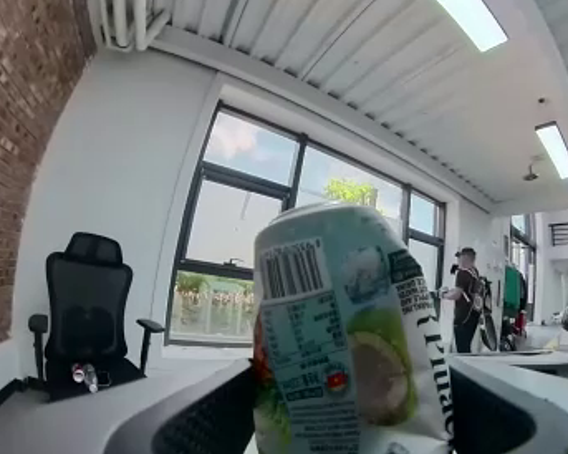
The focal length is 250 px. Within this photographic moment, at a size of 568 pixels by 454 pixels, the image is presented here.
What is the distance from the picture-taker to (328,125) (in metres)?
2.380

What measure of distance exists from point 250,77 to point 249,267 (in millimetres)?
1640

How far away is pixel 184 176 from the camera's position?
6.043 ft

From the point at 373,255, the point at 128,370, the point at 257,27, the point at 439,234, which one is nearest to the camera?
the point at 373,255

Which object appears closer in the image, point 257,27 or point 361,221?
point 361,221

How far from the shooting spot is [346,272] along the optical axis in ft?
0.301

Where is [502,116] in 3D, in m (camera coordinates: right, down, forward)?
(2.049, -1.147, 1.740)

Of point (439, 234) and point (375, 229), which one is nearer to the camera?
point (375, 229)

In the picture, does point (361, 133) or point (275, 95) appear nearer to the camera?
point (275, 95)

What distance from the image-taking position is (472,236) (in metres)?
3.213

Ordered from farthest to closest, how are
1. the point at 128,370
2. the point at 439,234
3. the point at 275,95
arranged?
1. the point at 439,234
2. the point at 275,95
3. the point at 128,370

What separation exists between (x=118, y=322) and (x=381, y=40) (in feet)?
8.425

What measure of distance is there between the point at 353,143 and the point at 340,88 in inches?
22.89

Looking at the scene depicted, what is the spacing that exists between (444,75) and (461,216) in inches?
91.52

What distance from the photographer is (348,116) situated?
2348mm

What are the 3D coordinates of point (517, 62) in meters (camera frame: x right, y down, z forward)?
(1.657, -1.323, 1.176)

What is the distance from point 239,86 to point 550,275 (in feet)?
24.153

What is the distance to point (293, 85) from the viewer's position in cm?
214.2

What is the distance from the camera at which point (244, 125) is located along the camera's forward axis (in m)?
2.382

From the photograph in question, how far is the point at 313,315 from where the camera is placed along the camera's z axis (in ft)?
0.306

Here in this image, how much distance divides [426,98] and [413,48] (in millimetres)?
586

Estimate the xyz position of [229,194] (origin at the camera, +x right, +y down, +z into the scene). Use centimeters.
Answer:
(-48.4, -28.5, 225.2)

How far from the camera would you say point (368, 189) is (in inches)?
114.11
